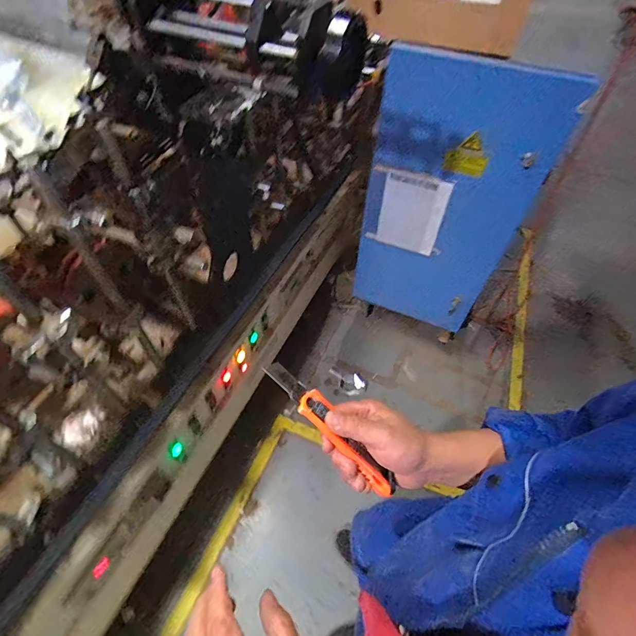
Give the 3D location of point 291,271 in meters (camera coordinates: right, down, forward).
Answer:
(-0.096, -0.167, 1.355)

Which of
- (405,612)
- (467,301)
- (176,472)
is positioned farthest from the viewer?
(467,301)

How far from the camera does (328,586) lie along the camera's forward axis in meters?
1.271

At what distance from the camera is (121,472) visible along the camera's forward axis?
0.906 metres

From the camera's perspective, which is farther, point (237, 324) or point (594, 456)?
point (237, 324)

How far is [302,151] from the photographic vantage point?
3.968 feet

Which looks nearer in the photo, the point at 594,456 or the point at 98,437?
the point at 594,456

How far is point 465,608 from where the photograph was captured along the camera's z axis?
0.261 metres

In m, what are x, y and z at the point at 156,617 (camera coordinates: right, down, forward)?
(-0.509, 0.945, 1.177)

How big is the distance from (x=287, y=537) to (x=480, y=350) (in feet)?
3.817

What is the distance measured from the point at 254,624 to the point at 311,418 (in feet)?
3.876

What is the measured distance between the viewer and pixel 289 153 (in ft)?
3.897

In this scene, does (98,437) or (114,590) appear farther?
(114,590)

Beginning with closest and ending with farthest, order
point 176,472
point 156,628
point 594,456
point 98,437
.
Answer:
point 594,456, point 98,437, point 176,472, point 156,628

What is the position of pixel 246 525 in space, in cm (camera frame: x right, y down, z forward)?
(-25.9, 75.1, 135.3)

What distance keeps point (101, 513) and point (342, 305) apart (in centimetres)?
135.4

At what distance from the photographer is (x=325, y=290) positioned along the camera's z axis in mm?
1915

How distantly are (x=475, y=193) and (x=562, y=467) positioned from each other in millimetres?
1025

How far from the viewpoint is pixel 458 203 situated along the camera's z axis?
1.187 m

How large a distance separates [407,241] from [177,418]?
982mm

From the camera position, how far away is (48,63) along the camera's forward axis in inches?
25.99

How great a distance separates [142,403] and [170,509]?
0.603 meters

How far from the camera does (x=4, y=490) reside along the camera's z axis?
78.8 cm
